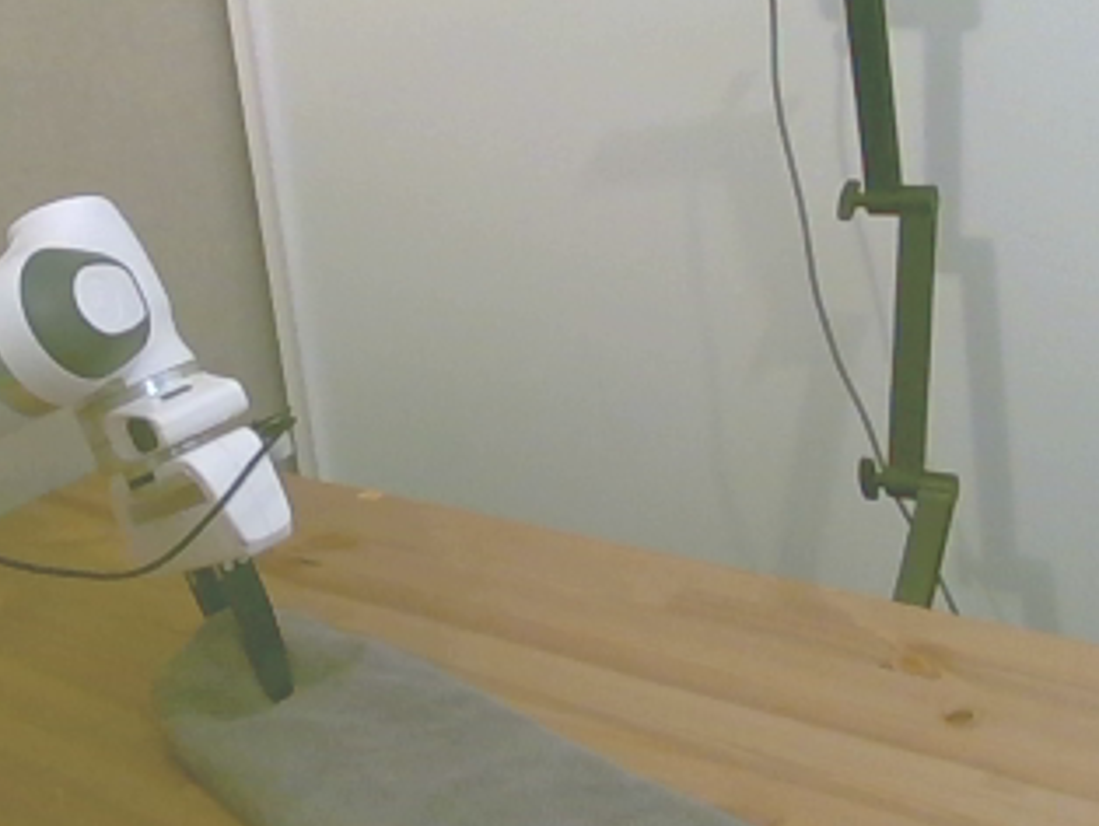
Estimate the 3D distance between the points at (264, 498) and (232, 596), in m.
0.090
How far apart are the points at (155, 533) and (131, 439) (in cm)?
10.1
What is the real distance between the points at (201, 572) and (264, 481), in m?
0.119
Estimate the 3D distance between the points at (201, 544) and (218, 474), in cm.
7.3
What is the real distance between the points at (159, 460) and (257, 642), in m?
0.137
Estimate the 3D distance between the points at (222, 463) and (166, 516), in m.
0.101
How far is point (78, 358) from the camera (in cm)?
79.6
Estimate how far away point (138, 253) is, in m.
0.905
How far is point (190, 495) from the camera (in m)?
0.870
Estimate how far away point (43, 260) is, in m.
0.805
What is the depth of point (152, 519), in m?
0.932
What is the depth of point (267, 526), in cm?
82.7
